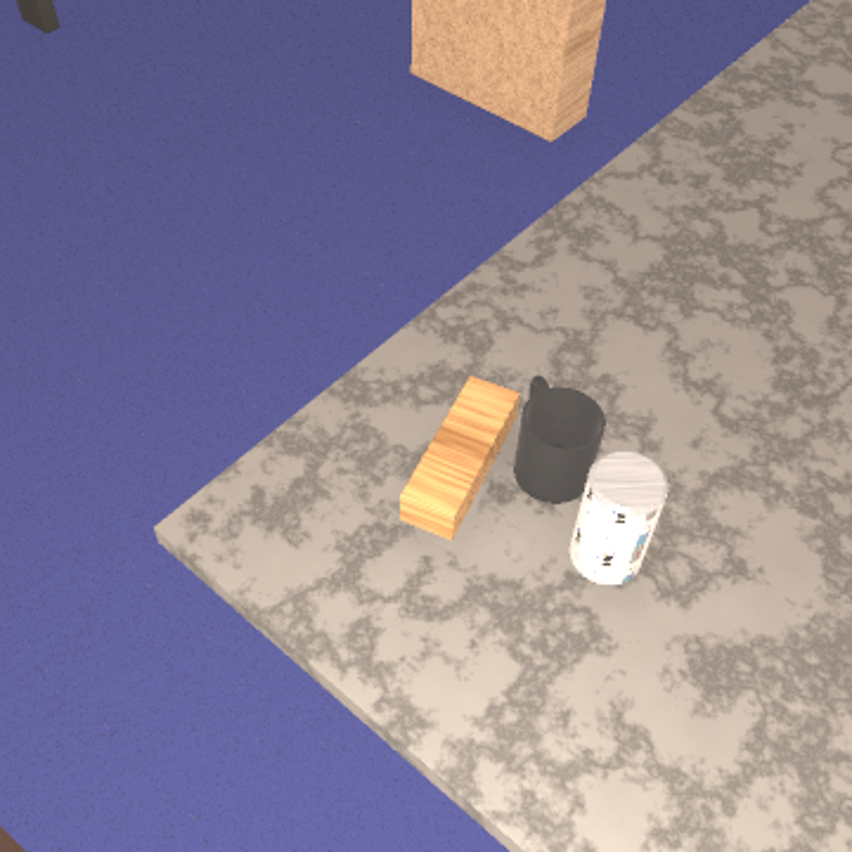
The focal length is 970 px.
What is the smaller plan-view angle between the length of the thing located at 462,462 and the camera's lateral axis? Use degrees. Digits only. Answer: 65
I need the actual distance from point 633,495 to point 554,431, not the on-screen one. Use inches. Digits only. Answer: 7
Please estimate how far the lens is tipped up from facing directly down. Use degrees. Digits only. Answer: 39
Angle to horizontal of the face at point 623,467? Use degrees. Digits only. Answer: 1
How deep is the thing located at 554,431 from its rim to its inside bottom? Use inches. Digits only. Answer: 3
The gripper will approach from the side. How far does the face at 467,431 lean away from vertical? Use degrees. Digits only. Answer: 90
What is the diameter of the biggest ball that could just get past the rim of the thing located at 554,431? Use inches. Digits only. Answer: 3
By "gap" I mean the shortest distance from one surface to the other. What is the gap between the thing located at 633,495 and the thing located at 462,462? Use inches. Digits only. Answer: 4
